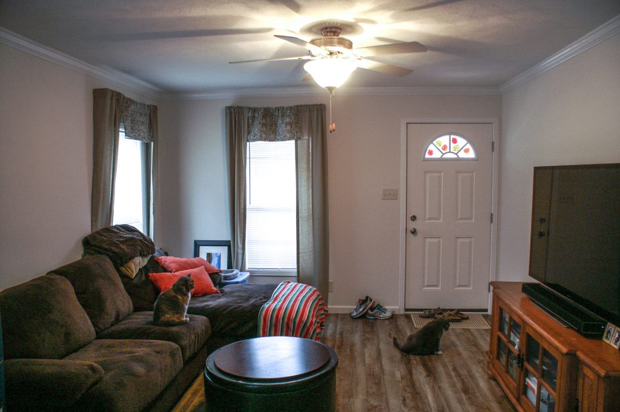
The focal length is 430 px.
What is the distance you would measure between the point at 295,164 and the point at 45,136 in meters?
2.34

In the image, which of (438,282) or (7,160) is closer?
(7,160)

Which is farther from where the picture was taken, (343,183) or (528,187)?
(343,183)

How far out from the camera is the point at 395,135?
463 centimetres

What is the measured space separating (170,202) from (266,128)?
4.58 feet

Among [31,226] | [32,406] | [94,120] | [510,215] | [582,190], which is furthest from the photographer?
[510,215]

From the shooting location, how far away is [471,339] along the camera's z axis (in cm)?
399

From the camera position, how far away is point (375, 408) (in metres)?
2.81

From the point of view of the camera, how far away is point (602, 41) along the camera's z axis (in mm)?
2756

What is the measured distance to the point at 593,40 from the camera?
2797 mm

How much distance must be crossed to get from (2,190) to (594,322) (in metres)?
3.51

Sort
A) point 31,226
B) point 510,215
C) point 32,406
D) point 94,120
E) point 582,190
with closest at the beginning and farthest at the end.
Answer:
point 32,406 → point 582,190 → point 31,226 → point 94,120 → point 510,215

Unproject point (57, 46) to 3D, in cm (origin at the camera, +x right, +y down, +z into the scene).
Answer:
(-179, -113, 305)

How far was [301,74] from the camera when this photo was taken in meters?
3.89

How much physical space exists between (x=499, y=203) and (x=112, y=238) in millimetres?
3776

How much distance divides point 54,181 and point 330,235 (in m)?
2.64

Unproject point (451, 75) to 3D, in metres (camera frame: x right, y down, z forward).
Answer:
(1.30, -1.19, 3.95)

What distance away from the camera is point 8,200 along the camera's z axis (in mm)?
2799

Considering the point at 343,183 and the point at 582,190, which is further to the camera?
the point at 343,183

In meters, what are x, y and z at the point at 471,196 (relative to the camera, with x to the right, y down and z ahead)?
(1.73, -0.10, 4.62)

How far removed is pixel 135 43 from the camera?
118 inches

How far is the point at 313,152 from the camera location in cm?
457

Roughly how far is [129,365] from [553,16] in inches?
121
